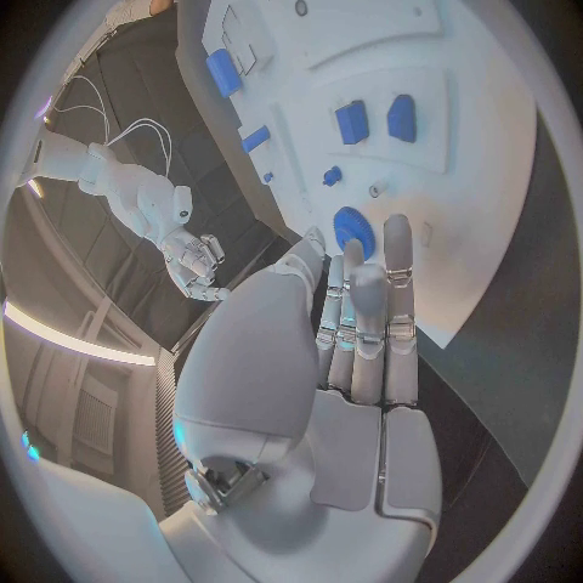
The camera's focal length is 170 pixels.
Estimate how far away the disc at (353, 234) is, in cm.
17.0
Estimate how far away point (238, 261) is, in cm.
138.0
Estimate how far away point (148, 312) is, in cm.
100.0
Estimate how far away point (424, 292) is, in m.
0.14
